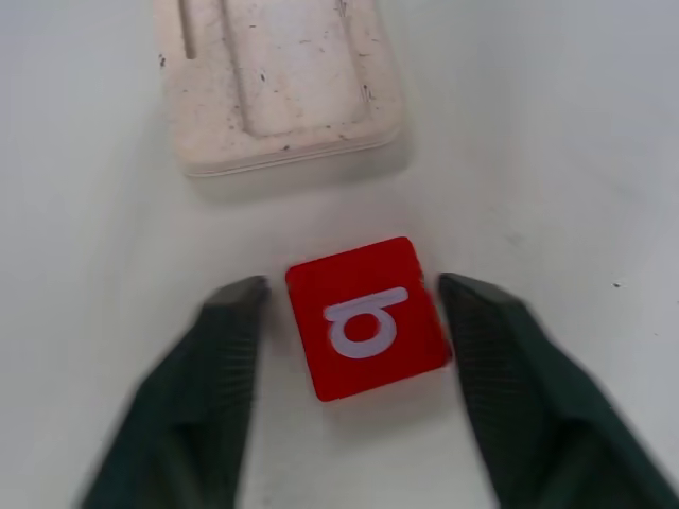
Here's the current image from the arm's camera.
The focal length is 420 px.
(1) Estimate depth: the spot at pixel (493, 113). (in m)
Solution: 0.117
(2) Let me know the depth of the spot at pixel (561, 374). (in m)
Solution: 0.064
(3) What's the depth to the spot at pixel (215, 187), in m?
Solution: 0.108
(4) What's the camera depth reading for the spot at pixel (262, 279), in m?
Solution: 0.103
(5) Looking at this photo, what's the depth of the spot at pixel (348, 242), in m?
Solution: 0.109
